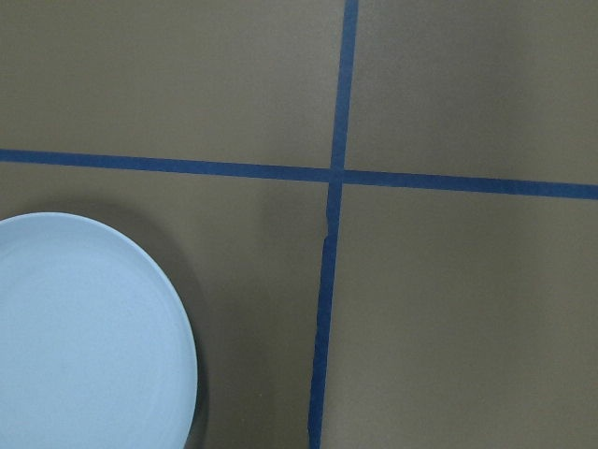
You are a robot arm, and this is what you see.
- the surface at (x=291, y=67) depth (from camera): 323 millimetres
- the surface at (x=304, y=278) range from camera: 310 millimetres
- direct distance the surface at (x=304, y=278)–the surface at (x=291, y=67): 157 millimetres
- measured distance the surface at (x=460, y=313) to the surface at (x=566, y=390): 83 millimetres
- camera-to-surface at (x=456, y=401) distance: 291 millimetres
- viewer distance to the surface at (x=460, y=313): 295 millimetres
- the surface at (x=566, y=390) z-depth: 283 millimetres
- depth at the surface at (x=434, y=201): 303 millimetres
